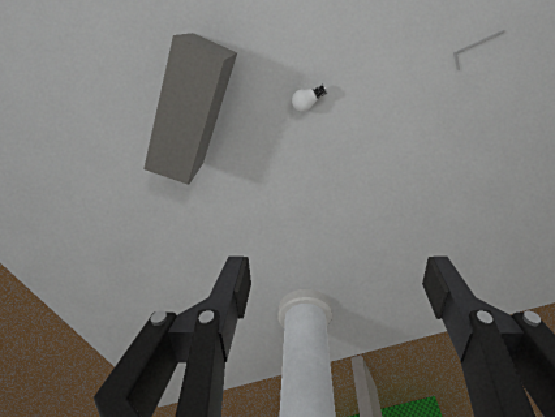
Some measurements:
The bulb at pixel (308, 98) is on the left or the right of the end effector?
left
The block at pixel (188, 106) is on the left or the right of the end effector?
left
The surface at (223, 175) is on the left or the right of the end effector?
left
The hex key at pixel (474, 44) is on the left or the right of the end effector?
right
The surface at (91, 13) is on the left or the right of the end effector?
left
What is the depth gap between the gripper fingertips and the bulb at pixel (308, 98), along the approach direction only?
255 mm
